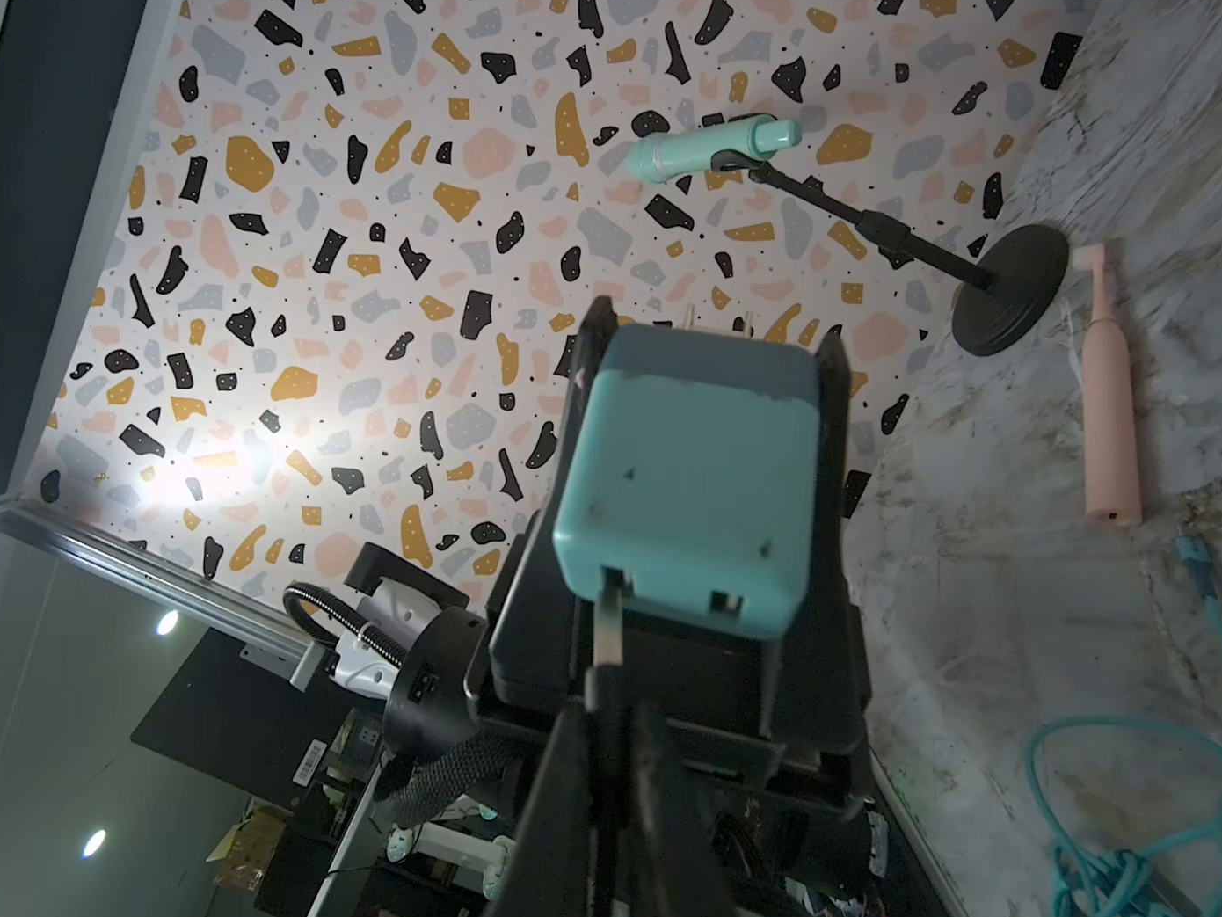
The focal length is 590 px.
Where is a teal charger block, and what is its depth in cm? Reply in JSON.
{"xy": [690, 481], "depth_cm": 9.5}
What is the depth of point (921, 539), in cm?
51.1
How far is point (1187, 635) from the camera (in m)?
0.286
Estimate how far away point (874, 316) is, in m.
0.692
